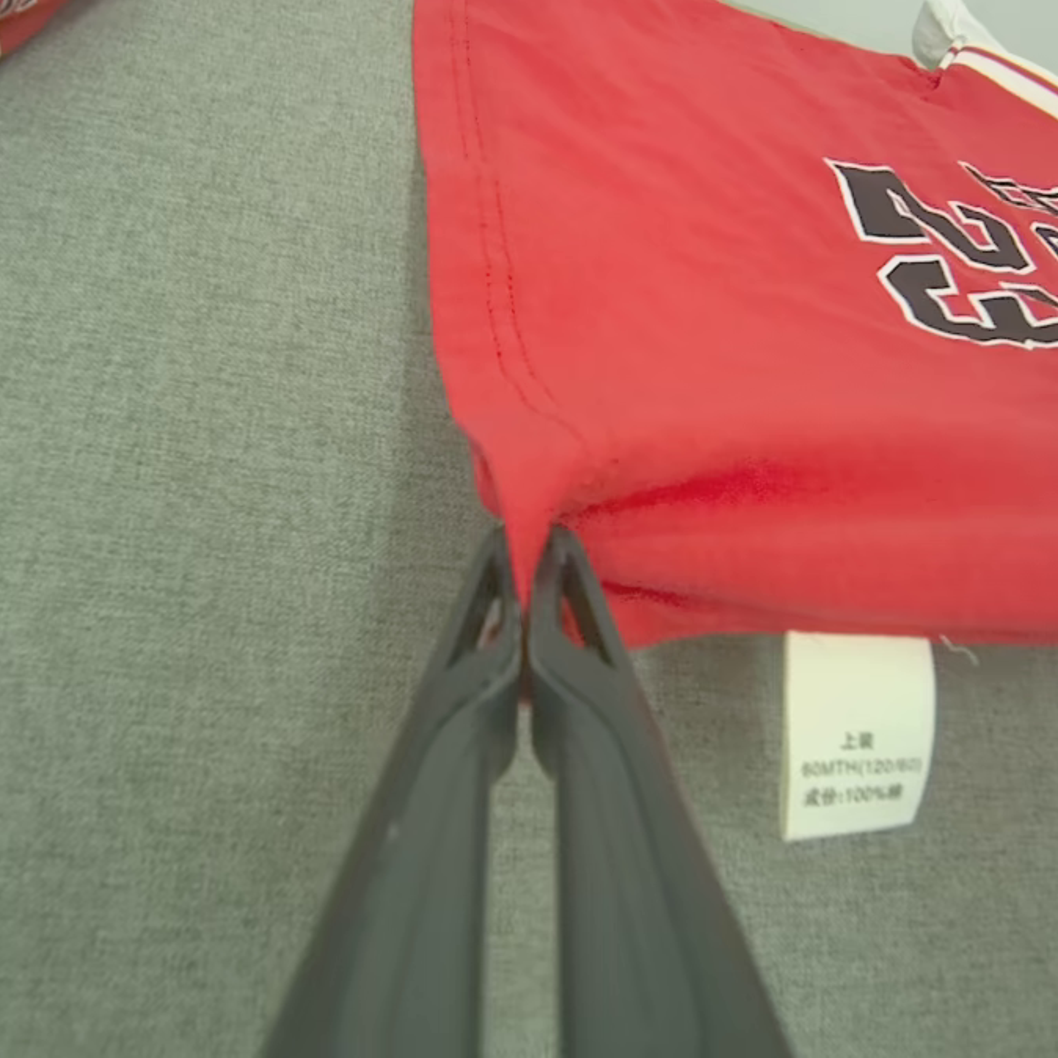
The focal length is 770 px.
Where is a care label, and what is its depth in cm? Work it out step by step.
Position in the image: (859, 735)
Edge pixels: (856, 834), (861, 636)
Apparent size = √((861 - 856)² + (834 - 636)²) = 198 px
Real size ≈ 3.0 cm
Distance from the camera = focal length × real size / apparent size = 770 × 3.0 / 198 = 11.7 cm
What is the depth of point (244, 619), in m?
0.136
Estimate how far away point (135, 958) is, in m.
0.114
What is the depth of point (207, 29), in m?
0.209
